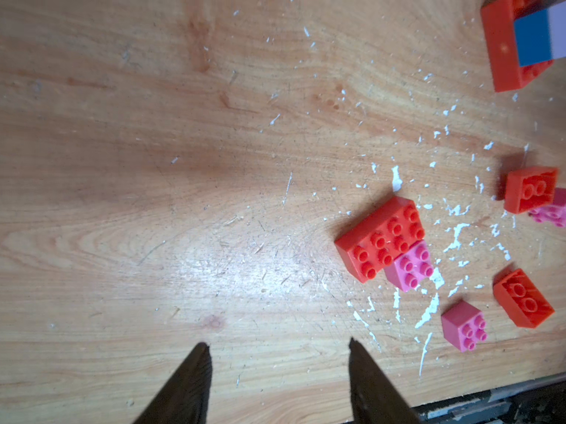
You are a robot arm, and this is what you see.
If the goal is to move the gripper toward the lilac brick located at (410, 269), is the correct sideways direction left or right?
right
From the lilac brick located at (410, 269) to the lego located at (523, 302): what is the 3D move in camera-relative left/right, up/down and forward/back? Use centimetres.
15.0 right, 4.6 down and 6.1 forward
